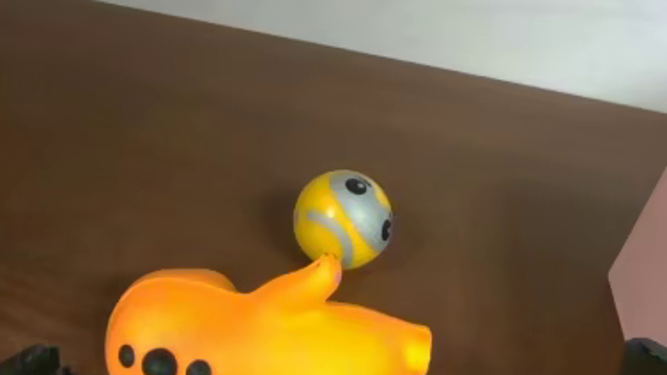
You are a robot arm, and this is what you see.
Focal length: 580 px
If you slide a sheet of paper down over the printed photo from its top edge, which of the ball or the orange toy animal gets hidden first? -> the ball
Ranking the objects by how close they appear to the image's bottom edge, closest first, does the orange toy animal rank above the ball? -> yes
